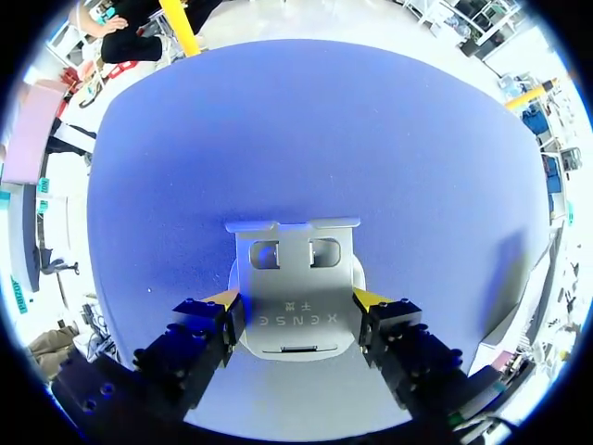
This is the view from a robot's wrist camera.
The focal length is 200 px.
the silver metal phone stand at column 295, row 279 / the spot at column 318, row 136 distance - 12 centimetres
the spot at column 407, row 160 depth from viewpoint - 16 centimetres
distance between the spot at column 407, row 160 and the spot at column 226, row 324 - 19 centimetres
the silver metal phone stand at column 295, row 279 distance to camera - 9 centimetres
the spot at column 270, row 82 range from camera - 15 centimetres
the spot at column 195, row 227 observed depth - 14 centimetres
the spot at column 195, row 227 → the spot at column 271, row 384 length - 17 centimetres
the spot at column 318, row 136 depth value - 15 centimetres
